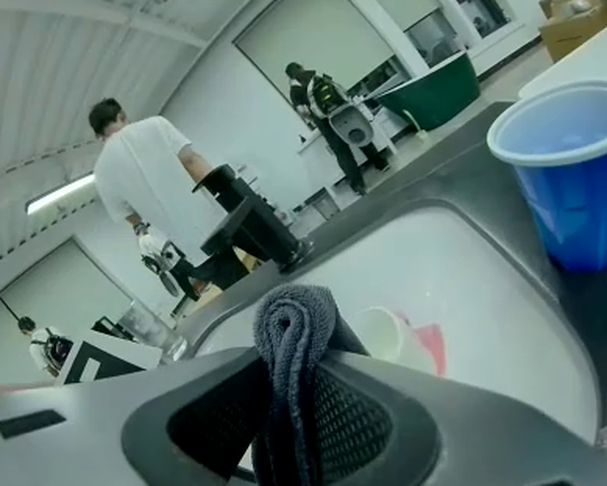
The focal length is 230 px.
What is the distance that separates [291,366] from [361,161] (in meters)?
3.060

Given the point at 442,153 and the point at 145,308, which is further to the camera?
the point at 145,308

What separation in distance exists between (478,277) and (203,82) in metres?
3.999

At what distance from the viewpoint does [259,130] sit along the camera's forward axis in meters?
3.246

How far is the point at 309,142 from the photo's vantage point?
277.8 cm

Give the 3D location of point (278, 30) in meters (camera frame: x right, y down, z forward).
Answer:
(-0.292, -2.919, 2.534)

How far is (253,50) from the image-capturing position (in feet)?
8.849

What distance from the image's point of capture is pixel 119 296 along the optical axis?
373.0 centimetres

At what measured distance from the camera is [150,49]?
1.959 metres

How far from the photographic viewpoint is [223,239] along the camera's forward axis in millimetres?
253

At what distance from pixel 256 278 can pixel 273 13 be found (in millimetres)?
3778

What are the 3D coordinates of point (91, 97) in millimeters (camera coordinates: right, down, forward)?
(-2406, -1657, 1798)

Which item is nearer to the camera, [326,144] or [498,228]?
[498,228]

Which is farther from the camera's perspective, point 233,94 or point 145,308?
point 233,94

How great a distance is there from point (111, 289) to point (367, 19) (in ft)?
19.974

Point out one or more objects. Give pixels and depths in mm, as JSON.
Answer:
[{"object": "dark blue cloth", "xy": [294, 339], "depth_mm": 78}]

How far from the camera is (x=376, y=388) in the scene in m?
0.075

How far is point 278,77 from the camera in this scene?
2885 mm
